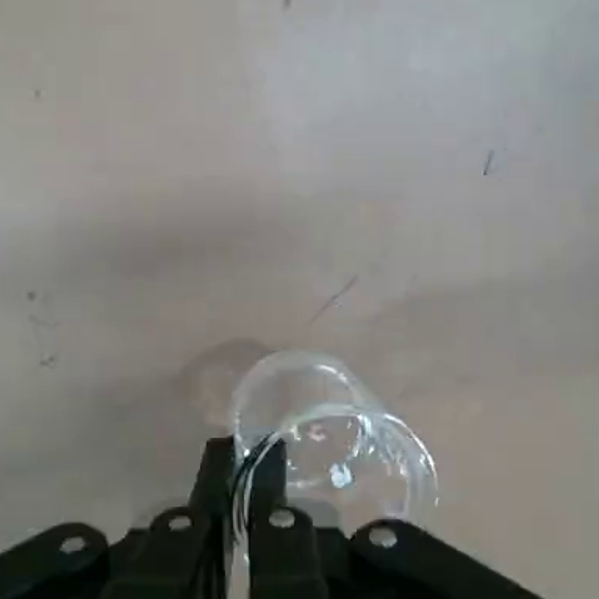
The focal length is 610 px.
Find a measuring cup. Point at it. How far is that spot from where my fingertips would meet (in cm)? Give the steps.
Where the fingertips would meet: pixel (250, 465), depth: about 15.6 cm
Measuring cup: pixel (383, 462), depth: about 23.4 cm
Forward = object depth - fingertip depth = 23.4 - 15.6 = 7.8 cm
Right of the fingertips: about 4.7 cm
Down from the fingertips: about 2.6 cm
Straight-line distance = sqrt(forward^2 + right^2 + down^2) = sqrt(7.8^2 + 4.7^2 + 2.6^2) = 9.5 cm
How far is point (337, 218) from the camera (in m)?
0.244
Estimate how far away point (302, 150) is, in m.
0.240
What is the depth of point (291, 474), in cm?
22.7
